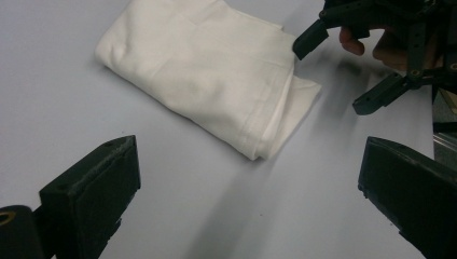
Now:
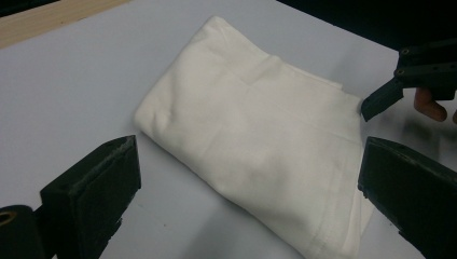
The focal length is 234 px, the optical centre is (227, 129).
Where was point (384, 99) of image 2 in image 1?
[314, 35]
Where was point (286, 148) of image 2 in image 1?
[225, 71]
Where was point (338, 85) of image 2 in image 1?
[279, 26]
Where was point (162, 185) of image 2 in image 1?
[120, 104]
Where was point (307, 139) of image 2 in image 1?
[245, 65]
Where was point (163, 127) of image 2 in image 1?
[119, 57]
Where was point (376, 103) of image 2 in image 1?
[308, 38]
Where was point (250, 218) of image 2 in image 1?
[196, 127]
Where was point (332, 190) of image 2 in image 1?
[260, 99]
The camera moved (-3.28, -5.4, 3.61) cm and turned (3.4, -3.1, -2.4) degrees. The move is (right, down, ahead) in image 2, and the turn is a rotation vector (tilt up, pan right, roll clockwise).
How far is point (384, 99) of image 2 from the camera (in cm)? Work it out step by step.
Same point in image 1: (314, 35)
Lens distortion: small
Corrected for the turn = (314, 35) rotated by (-3.4, 3.1, 2.4) degrees = (330, 53)
Disparity in x = 330 - 384 = -54 px
Pixels from centre = 330 - 227 = 103 px
Depth = (focal length × move right - pixels from centre × move ahead) / disparity = (234 × (-3.28) - 103 × 3.61) / (-54) = (-767.52 - 371.83) / (-54) = -1139.35 / (-54) = 21.1 cm
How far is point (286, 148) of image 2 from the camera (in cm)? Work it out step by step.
Same point in image 1: (225, 71)
Lens distortion: small
Corrected for the turn = (225, 71) rotated by (-3.4, 3.1, 2.4) degrees = (240, 86)
Disparity in y = 86 - 148 = -62 px
Pixels from centre = 86 - 129 = -43 px
Depth = (focal length × move down - pixels from centre × move ahead) / disparity = (234 × (-5.4) - (-43) × 3.61) / (-62) = (-1263.6 - (-155.23)) / (-62) = -1108.37 / (-62) = 17.9 cm
